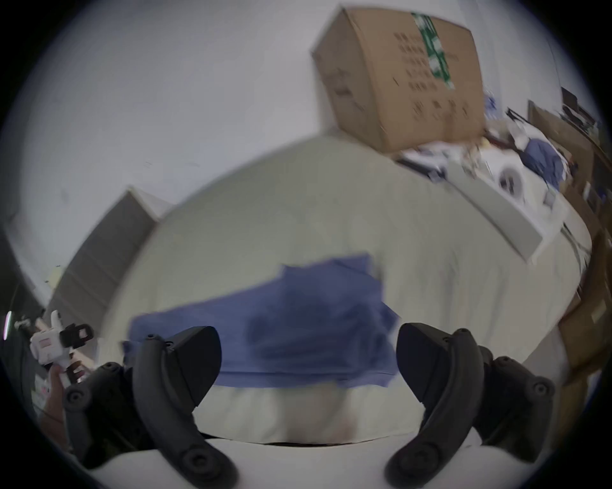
### Checking: how far is the spot at <206, 276> from my camera right now?
39.3 cm

### Determine whether the spot at <247, 193> or the spot at <257, 304> is closer to the camera.
The spot at <257, 304>

### How far is the spot at <247, 193> to the spot at <206, 276>?
35.0 cm

### The spot at <433, 132> is how far from the camera?
43.5 cm

### Looking at this photo, is the spot at <351, 400> farther from the camera than the spot at <174, 316>? True or false?
False

### Report the depth value at the spot at <275, 169>.
68.9 cm

